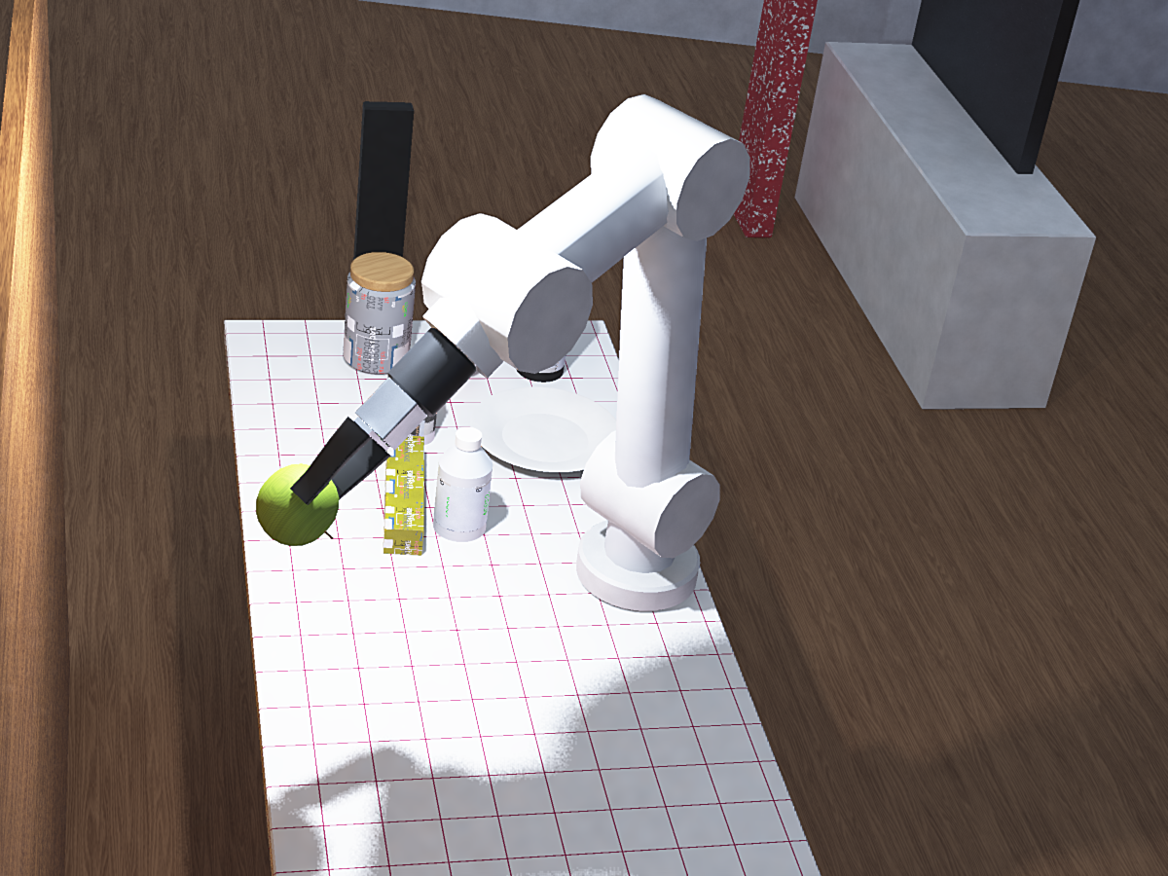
sensor-to-bottle at (462, 489) distance (meters) = 2.26
lens-to-pixel (411, 472) distance (meters) = 2.34
the box at (405, 498) depth (from camera) (meters) = 2.30
range to the plate at (542, 427) (meters) = 2.52
dist the jar at (379, 311) to the bottle at (462, 489) (meters) = 0.37
